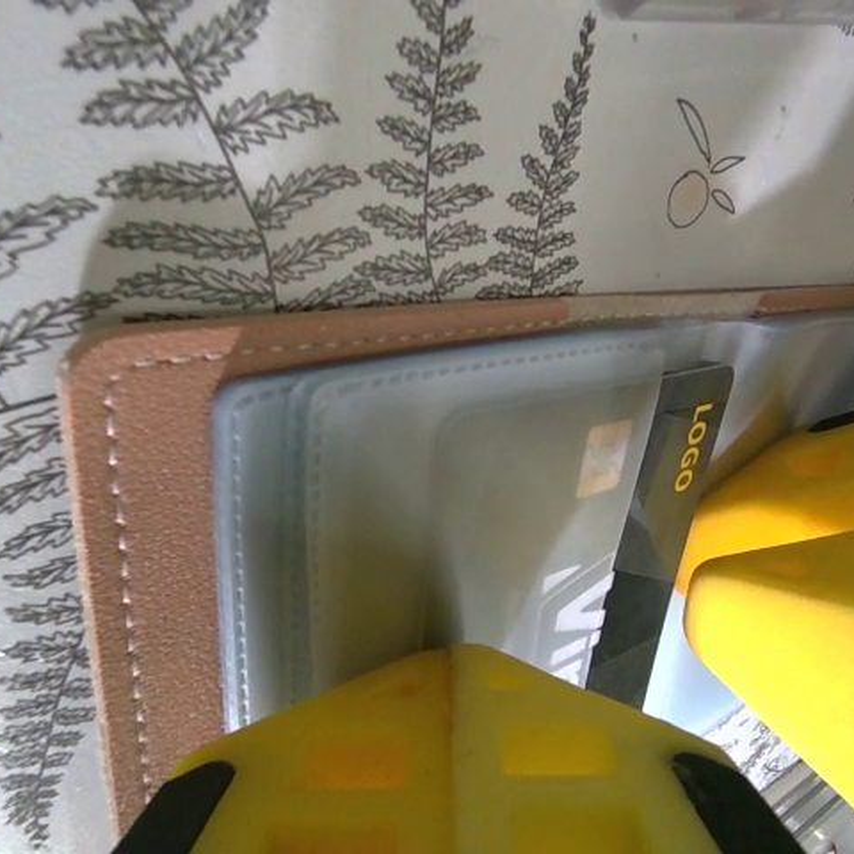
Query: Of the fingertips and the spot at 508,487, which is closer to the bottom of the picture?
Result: the fingertips
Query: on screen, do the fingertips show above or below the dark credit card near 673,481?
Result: below
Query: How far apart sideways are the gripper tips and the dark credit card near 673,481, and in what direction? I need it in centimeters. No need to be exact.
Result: right: 4
